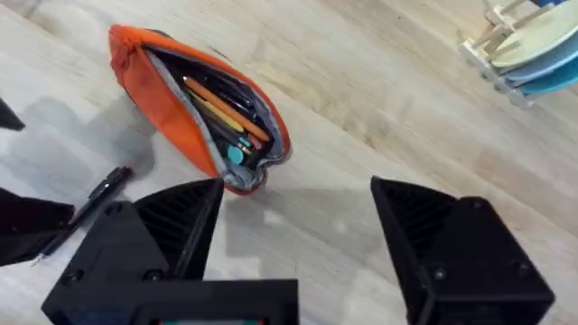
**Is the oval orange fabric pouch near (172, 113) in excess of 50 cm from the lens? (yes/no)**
no

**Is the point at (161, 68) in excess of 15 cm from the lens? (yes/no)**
yes

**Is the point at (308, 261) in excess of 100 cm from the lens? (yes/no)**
no

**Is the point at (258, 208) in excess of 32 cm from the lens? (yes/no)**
yes

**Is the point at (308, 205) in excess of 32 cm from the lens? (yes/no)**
yes

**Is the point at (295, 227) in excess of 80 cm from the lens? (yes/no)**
no

